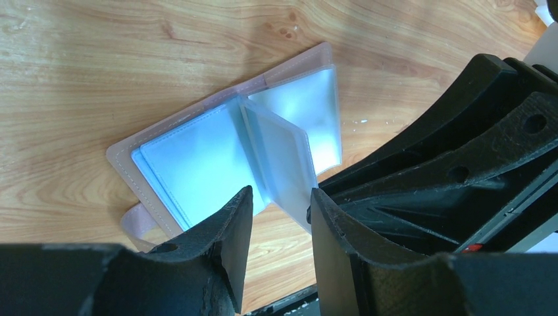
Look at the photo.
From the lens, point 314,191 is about 5 in away.
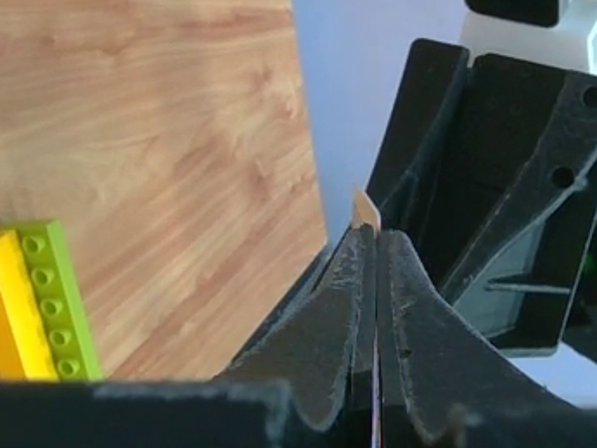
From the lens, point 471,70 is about 11 in away.
